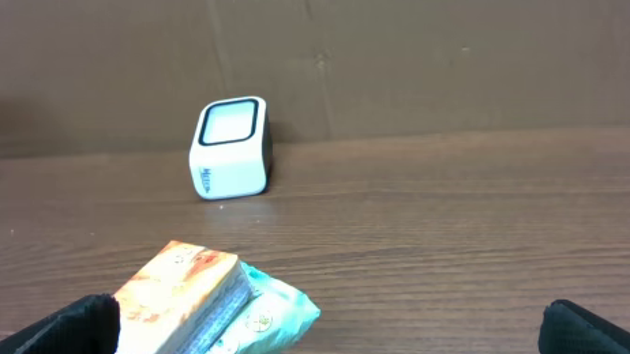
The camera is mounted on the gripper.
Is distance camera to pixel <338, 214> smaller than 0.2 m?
No.
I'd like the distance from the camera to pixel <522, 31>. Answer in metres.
0.516
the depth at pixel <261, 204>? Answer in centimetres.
51.7
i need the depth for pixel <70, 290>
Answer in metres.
0.434
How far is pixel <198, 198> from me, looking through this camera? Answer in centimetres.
56.2
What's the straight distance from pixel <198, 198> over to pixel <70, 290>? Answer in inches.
6.9
